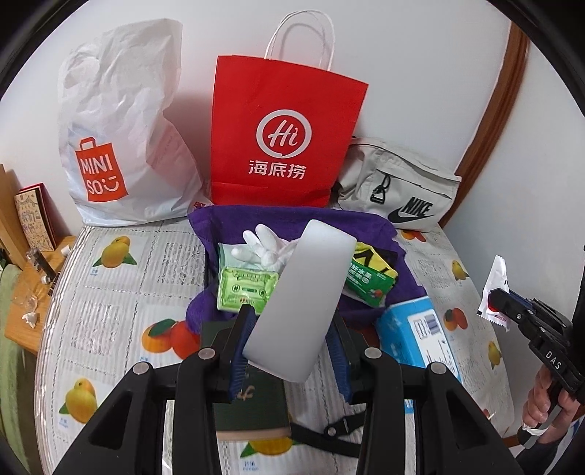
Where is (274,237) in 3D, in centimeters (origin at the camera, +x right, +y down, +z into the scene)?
(-1.9, -2.2, 30.5)

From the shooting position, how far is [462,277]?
0.443 metres

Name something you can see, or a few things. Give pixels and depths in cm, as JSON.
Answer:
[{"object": "white foam sponge block", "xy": [304, 303], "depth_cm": 9.4}]

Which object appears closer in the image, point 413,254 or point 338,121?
point 338,121

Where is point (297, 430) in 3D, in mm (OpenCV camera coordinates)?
(10, 200, 198)

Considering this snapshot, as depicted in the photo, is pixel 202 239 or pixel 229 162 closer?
pixel 202 239

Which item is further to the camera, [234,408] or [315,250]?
[234,408]

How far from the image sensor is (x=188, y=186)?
342mm

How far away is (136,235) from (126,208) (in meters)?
0.058

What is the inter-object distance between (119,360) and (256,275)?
215 mm

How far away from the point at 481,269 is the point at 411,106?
528 millimetres

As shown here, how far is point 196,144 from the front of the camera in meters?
0.369

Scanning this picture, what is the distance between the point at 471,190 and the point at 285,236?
2.153 ft

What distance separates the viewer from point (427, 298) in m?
0.293

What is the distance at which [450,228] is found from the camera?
0.647 metres

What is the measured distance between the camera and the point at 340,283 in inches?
4.02

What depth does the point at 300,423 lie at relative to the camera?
0.206m

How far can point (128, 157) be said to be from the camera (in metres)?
0.212
